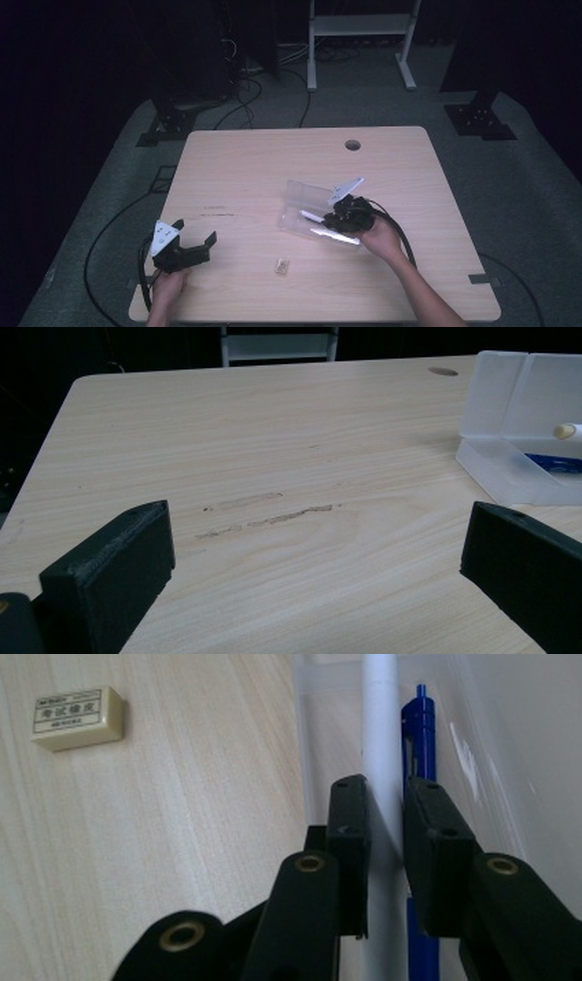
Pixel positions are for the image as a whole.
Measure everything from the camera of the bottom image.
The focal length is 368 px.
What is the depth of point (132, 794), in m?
0.16
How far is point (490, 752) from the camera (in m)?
0.17
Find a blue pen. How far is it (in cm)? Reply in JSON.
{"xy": [417, 732], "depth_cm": 15.8}
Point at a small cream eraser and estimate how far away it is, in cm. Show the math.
Location: (78, 719)
Edge pixels: (73, 691), (82, 745)
Apparent size = √((82 - 73)² + (745 - 691)²) = 55 px
True size ≈ 2.5 cm
Distance = focal length · true size / apparent size = 368 · 2.5 / 55 = 16.7 cm
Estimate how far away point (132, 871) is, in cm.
14.6
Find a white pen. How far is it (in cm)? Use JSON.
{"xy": [380, 728], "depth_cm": 9.5}
